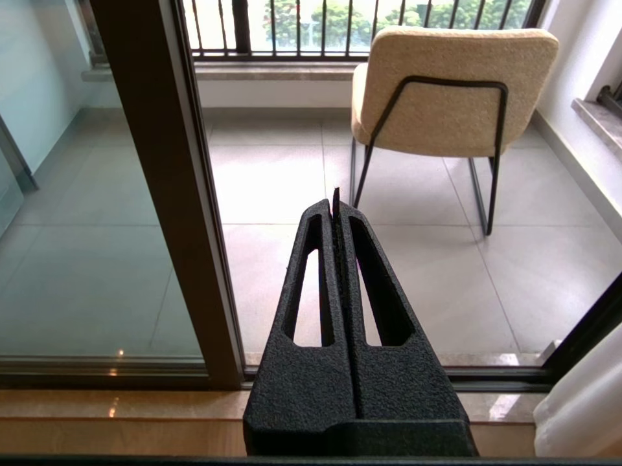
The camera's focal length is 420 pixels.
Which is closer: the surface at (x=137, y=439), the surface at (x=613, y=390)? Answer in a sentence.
In the depth comparison of the surface at (x=137, y=439) and the surface at (x=613, y=390), the closer one is the surface at (x=613, y=390).

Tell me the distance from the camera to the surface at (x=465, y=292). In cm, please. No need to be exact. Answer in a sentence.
The camera sees the surface at (x=465, y=292) at a depth of 146cm.

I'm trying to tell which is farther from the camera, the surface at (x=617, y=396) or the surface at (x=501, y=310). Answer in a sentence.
Measured from the camera, the farther of the surface at (x=617, y=396) and the surface at (x=501, y=310) is the surface at (x=501, y=310).

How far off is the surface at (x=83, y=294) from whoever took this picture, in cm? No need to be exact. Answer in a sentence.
Measured from the camera, the surface at (x=83, y=294) is 85cm away.

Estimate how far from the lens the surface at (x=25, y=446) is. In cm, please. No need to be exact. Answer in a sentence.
The estimated depth of the surface at (x=25, y=446) from the camera is 97cm.

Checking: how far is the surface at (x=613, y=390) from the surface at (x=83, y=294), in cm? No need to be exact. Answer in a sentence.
The surface at (x=83, y=294) lies at a distance from the surface at (x=613, y=390) of about 101cm.

